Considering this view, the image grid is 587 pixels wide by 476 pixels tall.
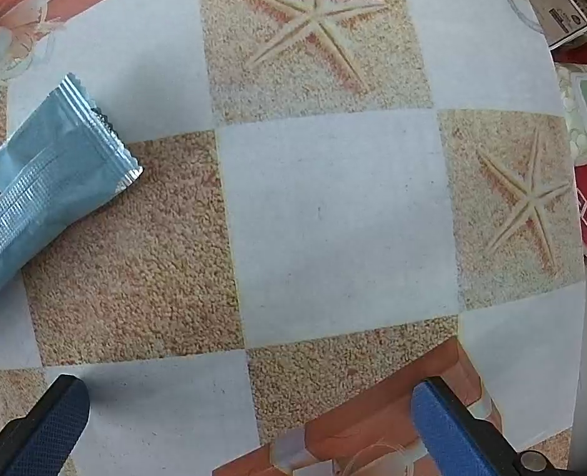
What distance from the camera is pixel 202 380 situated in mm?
115

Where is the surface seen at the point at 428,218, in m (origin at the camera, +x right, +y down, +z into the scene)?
(0.045, -0.007, 0.120)

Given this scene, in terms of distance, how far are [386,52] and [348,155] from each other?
0.134 ft

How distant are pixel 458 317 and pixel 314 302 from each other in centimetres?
5.2

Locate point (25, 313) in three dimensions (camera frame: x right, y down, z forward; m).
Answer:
(-0.092, 0.026, 0.107)

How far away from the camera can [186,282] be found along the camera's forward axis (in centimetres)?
11.3

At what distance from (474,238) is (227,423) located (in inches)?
4.14

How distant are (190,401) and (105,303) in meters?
0.043

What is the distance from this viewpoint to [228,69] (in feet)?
0.368

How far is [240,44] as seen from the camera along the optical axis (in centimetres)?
11.2

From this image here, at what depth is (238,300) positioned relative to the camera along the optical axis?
0.115m

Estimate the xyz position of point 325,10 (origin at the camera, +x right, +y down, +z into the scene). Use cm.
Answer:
(1.3, -7.8, 11.5)

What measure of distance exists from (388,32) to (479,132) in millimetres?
47

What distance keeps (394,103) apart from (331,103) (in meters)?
0.021

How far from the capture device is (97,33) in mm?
106

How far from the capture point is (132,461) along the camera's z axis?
0.369ft

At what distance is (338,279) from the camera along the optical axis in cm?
11.8

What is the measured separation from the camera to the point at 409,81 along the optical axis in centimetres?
11.9
